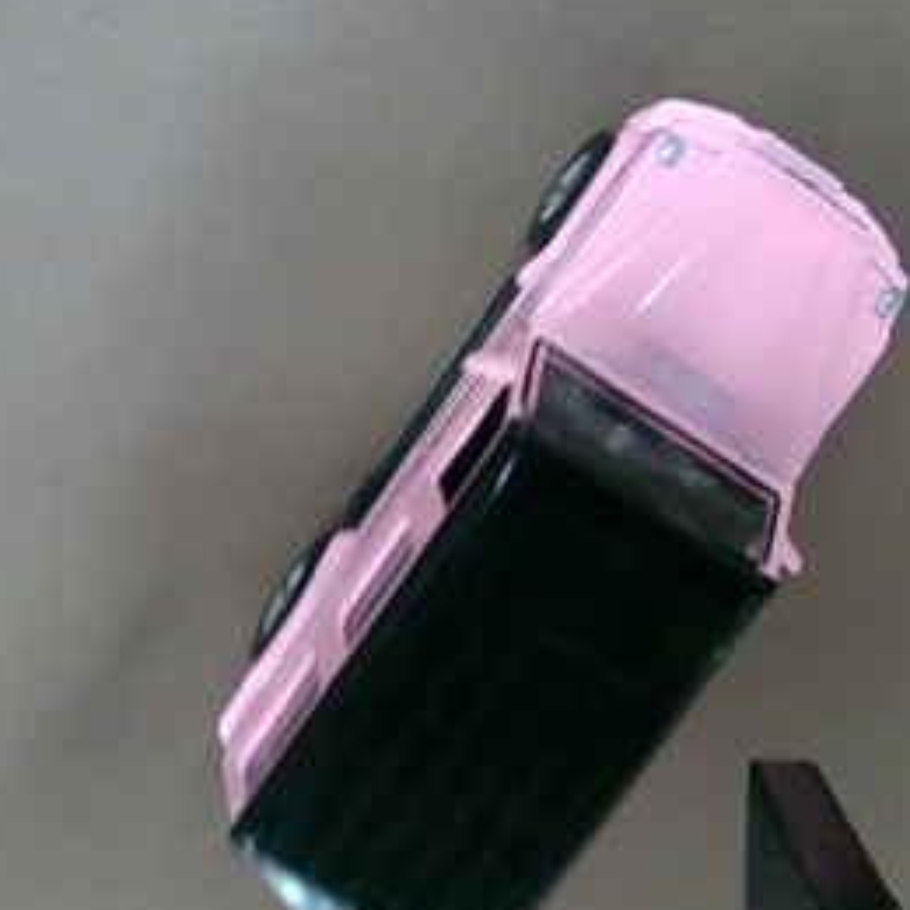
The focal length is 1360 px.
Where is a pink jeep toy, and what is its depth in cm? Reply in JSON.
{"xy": [554, 558], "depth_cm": 16.9}
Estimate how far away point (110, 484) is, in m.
0.21
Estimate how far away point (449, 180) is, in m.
0.21
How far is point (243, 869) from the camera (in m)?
0.23
